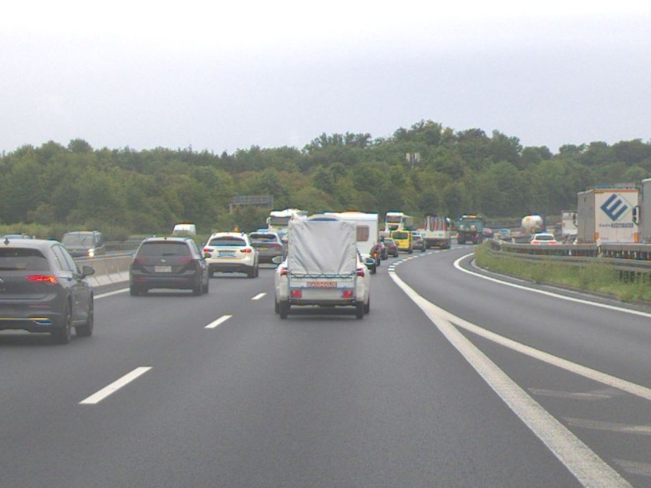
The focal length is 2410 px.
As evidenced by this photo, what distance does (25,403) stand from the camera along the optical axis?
21471 millimetres

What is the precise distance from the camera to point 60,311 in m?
32.1

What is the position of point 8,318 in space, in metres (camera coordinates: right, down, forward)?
(-4.21, 0.99, 32.14)

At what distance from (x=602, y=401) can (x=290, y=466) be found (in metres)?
6.76

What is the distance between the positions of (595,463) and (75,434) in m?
4.18

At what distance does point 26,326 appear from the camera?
32.1 meters

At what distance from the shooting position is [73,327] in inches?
1274

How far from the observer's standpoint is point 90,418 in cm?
1973

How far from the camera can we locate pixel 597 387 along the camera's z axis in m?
24.2

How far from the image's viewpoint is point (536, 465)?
15858 mm

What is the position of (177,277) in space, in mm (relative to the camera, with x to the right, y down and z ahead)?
(-3623, 811, 59030)

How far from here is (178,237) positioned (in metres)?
59.5

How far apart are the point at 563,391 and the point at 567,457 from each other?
6997 millimetres

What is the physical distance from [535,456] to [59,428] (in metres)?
4.28

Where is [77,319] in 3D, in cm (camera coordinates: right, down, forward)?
(-333, 101, 3242)

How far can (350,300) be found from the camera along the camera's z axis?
4381 cm
